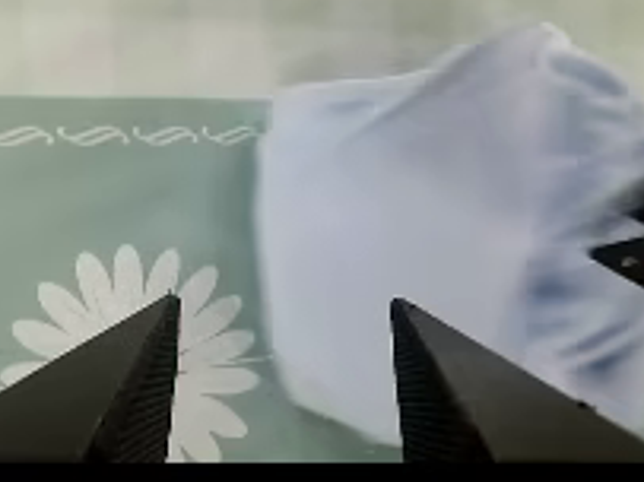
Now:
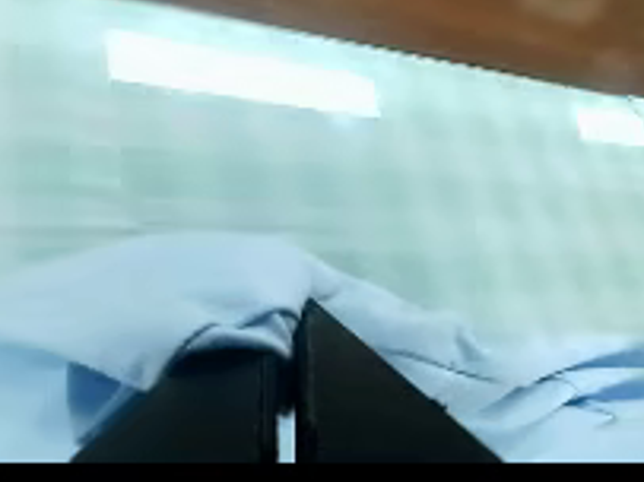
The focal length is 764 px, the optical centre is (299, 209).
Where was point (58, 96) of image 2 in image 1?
out of view
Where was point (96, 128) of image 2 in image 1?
out of view
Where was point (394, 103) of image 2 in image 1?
out of view
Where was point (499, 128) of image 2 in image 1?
out of view
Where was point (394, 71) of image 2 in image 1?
out of view
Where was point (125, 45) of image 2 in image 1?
out of view
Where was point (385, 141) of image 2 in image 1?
out of view
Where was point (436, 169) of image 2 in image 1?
out of view
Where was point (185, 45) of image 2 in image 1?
out of view
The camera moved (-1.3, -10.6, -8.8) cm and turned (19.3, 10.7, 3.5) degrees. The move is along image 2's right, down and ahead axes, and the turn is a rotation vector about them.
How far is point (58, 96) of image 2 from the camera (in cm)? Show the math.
Same point in image 1: out of view, so can't triangulate
Depth ≈ 51.3 cm
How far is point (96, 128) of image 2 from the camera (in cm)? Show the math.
Same point in image 1: out of view, so can't triangulate
Depth ≈ 51.9 cm
